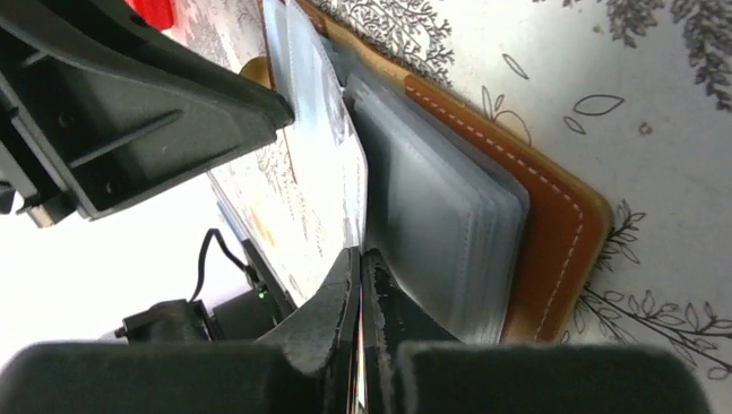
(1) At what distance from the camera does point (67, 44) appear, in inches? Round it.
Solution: 7 inches from the camera.
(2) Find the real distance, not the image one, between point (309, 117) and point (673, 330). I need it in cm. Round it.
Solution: 14 centimeters
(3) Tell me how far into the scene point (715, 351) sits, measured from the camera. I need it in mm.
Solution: I'd estimate 75 millimeters.
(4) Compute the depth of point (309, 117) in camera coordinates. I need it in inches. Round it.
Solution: Somewhere near 7 inches.
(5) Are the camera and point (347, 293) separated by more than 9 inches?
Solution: nope
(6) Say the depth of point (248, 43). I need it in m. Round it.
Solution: Approximately 0.24 meters.
